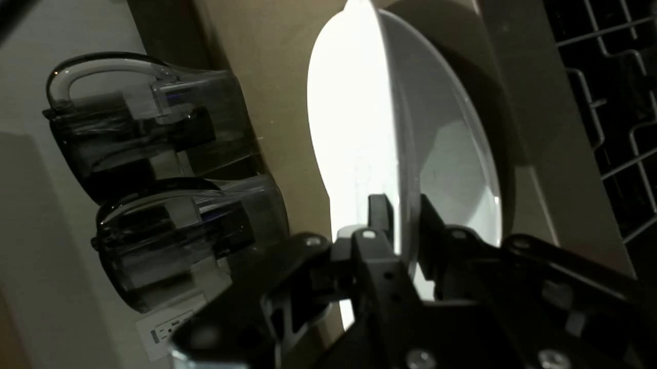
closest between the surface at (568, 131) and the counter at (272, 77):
the surface at (568, 131)
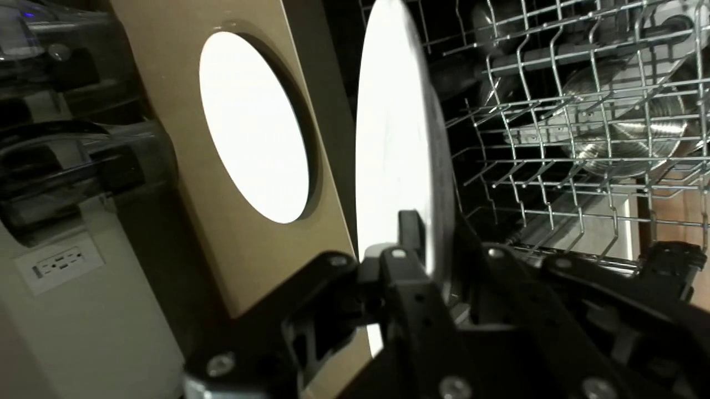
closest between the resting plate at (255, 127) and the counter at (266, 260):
the resting plate
